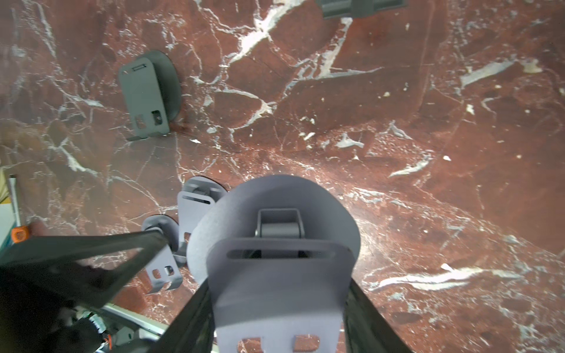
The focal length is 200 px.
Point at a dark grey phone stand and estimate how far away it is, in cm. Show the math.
Location: (148, 77)
Opposite edges: (124, 98), (180, 90)
Size in pixels = √((180 - 124)² + (98 - 90)²) = 57 px
Real size ≈ 7.1 cm
Depth = focal length · real size / size in pixels = 200 · 7.1 / 57 = 24.9 cm
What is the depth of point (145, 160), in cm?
28.3
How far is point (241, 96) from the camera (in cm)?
22.2
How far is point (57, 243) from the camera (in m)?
0.12
